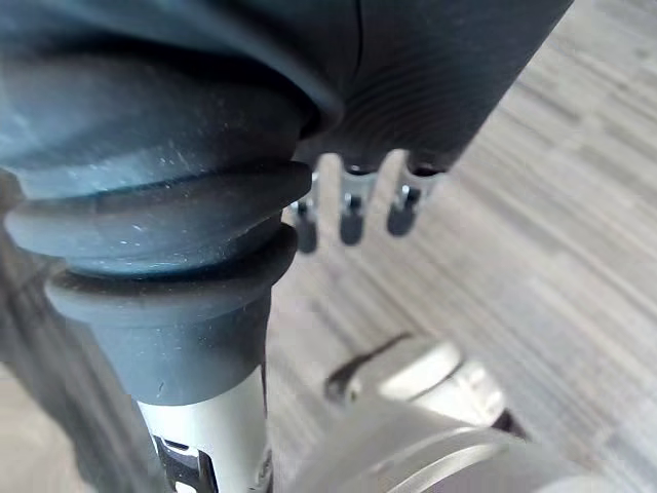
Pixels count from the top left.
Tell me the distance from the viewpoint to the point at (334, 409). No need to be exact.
Around 52 cm.
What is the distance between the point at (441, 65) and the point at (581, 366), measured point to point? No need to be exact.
Around 58 cm.
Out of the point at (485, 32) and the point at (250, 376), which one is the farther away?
The point at (250, 376).
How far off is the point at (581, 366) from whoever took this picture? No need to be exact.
Around 47 cm.
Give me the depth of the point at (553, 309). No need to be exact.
Around 50 cm.
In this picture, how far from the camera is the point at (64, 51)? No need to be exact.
Around 4 cm.
